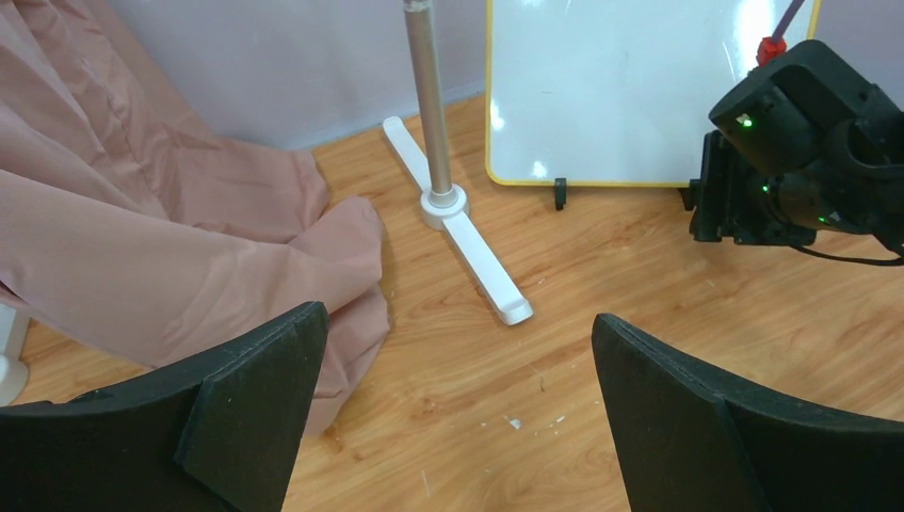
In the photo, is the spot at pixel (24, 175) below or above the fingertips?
In the photo, the spot at pixel (24, 175) is above the fingertips.
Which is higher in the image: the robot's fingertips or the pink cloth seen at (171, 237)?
In the image, the pink cloth seen at (171, 237) appears higher than the robot's fingertips.
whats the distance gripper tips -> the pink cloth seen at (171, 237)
Estimated at 6.4 in.
